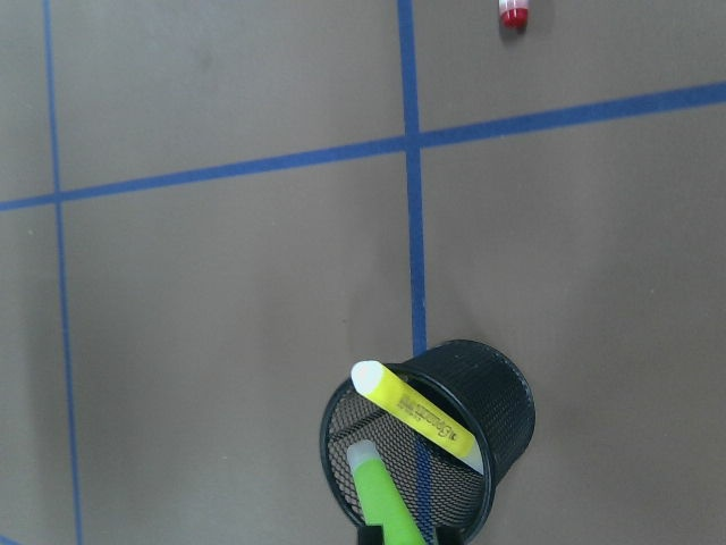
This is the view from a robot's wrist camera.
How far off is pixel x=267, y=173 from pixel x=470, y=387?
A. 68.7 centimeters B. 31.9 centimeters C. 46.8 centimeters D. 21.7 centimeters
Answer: D. 21.7 centimeters
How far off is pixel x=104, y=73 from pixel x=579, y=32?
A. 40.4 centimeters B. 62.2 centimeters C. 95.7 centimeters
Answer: A. 40.4 centimeters
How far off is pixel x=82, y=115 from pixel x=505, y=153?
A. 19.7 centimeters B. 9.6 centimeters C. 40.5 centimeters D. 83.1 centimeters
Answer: C. 40.5 centimeters
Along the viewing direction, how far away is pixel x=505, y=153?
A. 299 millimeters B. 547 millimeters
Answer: A. 299 millimeters
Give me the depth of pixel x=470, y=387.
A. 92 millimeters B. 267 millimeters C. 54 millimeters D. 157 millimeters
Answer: B. 267 millimeters
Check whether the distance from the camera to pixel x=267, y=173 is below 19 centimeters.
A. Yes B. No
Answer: B. No
